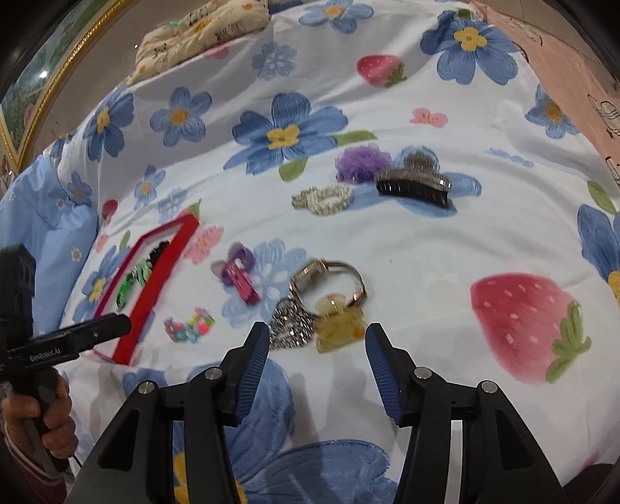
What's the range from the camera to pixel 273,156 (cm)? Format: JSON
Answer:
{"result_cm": 43.9}
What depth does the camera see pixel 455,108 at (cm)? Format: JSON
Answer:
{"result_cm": 35.1}
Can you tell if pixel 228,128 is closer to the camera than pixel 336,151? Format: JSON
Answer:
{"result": false}
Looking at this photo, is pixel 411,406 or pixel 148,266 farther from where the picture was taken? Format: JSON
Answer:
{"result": "pixel 148,266"}
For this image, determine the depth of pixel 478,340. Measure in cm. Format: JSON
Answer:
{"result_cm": 13.0}
